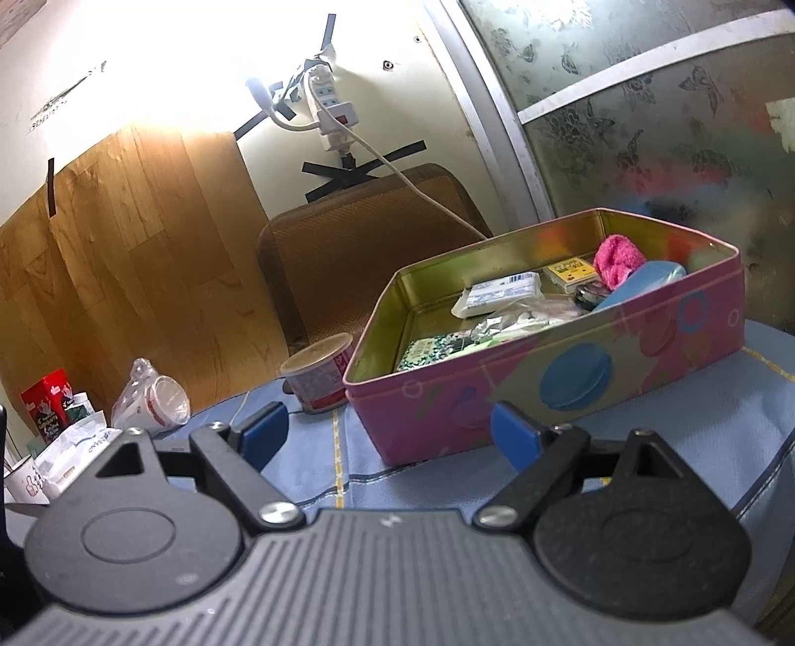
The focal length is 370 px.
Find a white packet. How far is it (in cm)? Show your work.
Position in the image: (501, 293)
Opposite edges: (453, 306), (541, 283)
Size in pixels = √((541 - 453)² + (306 - 283)²) = 91 px
True size ≈ 11.1 cm
Distance = focal length · true size / size in pixels = 370 · 11.1 / 91 = 45.1 cm
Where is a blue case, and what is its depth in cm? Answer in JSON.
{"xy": [646, 281], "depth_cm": 26.2}
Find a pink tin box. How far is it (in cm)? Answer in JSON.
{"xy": [547, 377], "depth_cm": 20.4}
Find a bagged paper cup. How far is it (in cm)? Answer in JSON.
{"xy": [154, 403], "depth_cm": 49.1}
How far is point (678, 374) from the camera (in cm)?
18.9
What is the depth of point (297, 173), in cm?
58.6
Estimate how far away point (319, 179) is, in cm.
59.6
